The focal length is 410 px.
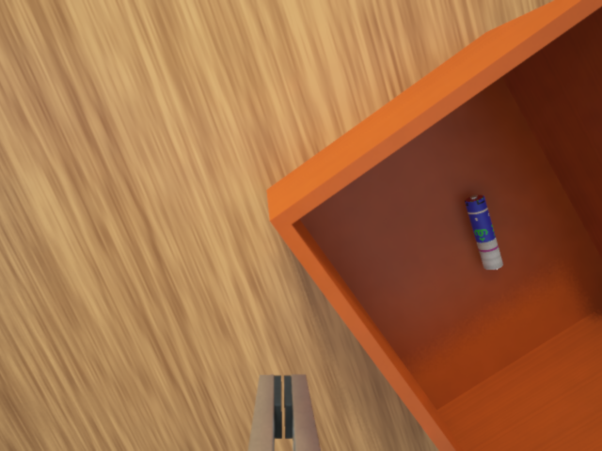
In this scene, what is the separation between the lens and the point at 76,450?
25.9cm

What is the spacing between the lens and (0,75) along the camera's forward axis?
208mm

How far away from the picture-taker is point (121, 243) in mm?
234

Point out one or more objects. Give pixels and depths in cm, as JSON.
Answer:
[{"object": "battery", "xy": [483, 232], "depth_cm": 23.9}, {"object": "bin", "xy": [556, 225], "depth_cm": 25.3}]

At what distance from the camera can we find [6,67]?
0.681 ft

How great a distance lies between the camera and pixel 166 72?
216 mm

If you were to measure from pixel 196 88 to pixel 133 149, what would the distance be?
4.9cm

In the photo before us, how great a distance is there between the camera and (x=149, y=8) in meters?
0.209

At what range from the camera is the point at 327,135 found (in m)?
0.232

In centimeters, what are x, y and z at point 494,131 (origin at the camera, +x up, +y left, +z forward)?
(5.4, -10.9, 23.7)

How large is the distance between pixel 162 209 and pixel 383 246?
0.132 meters

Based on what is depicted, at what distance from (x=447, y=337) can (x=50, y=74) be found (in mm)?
278

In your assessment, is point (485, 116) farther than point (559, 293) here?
No

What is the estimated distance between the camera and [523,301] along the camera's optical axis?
0.262m

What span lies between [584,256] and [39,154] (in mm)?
326

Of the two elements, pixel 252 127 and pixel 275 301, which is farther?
pixel 275 301

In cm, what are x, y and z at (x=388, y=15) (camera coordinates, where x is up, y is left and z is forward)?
(11.3, -4.7, 22.1)
